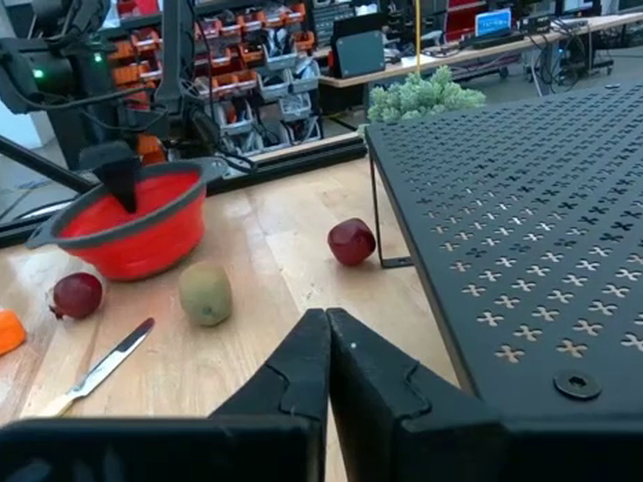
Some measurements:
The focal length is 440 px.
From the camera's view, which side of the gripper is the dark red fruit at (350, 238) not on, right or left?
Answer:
left
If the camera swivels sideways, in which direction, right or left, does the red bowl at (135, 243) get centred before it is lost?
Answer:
left
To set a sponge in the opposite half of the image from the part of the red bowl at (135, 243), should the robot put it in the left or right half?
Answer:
right
